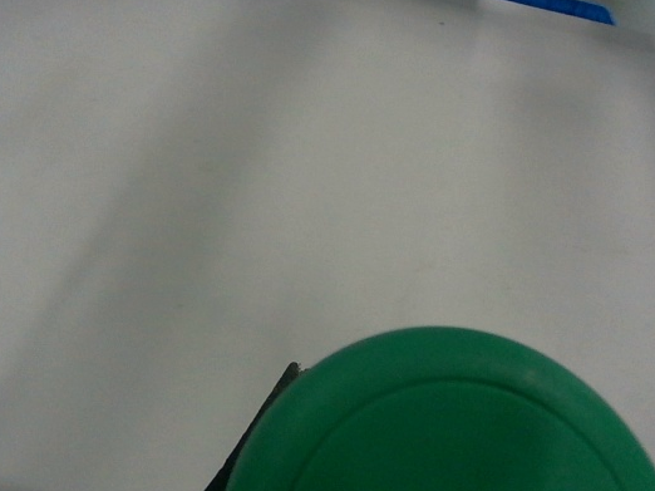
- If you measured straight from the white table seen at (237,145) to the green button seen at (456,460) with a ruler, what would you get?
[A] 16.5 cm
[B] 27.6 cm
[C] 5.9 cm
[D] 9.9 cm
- B
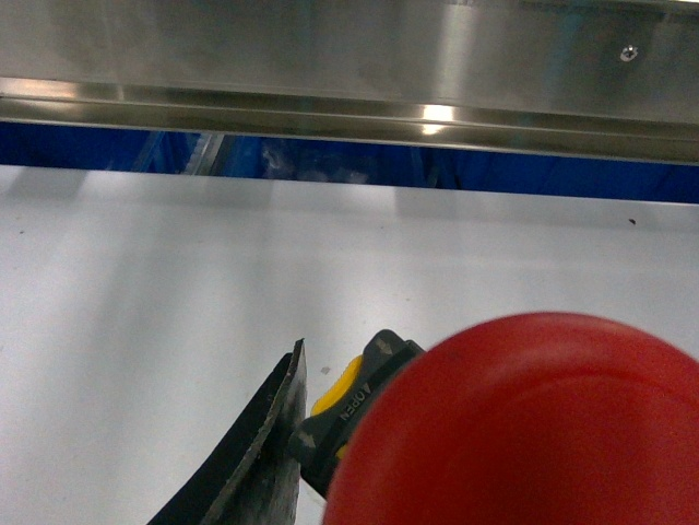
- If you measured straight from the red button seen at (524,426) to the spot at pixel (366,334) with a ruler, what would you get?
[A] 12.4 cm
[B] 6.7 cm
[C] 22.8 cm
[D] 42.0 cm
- C
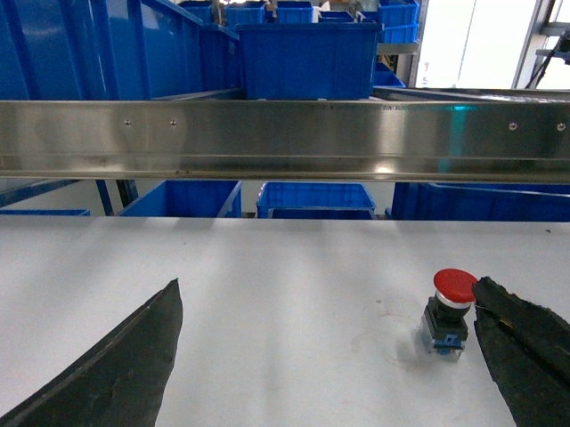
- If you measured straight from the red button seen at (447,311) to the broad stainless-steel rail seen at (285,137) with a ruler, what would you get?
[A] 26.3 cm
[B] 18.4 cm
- A
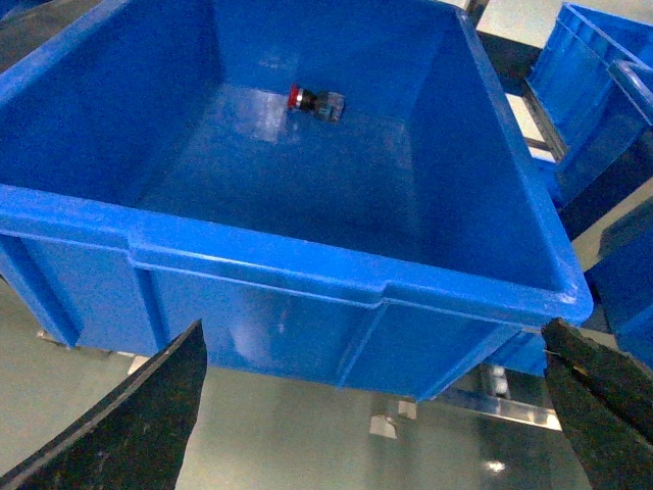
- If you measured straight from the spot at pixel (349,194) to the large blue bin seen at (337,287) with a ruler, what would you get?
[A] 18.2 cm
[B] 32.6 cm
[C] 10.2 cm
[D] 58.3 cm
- B
